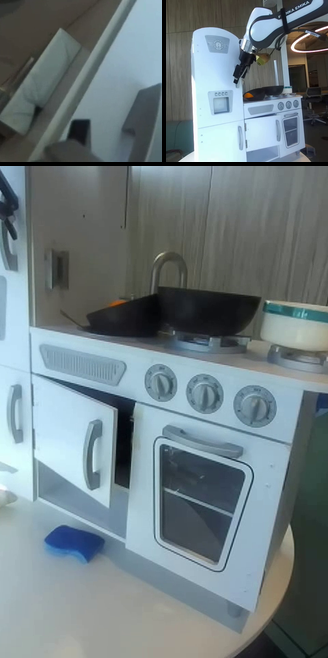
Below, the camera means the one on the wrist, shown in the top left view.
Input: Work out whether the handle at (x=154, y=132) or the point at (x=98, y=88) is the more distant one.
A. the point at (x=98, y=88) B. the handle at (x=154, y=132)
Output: A.
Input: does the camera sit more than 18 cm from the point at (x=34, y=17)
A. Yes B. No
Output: A.
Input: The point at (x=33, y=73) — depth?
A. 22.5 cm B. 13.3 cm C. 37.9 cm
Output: A.
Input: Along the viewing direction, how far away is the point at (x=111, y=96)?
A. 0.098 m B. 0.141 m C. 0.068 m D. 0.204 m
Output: D.
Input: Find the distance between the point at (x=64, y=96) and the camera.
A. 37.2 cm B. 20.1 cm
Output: B.
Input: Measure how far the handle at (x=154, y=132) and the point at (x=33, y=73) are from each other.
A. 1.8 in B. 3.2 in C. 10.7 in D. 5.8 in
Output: B.
